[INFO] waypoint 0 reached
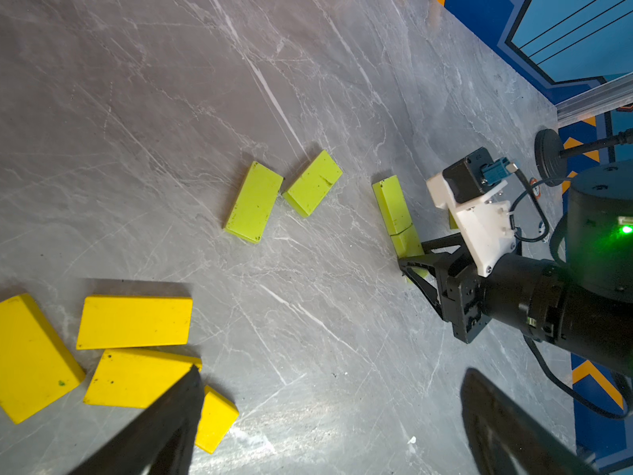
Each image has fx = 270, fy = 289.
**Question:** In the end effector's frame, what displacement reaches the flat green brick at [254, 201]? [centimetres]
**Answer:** left 6.7 cm, up 1.0 cm, forward 14.8 cm

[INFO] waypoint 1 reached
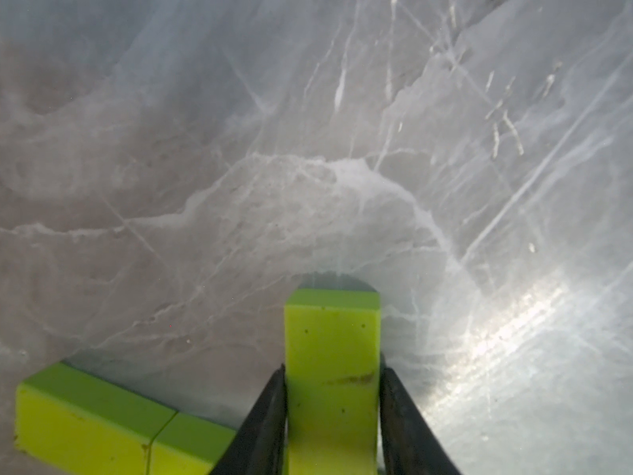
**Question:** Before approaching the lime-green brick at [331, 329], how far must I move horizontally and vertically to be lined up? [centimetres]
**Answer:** left 0.1 cm, up 2.6 cm

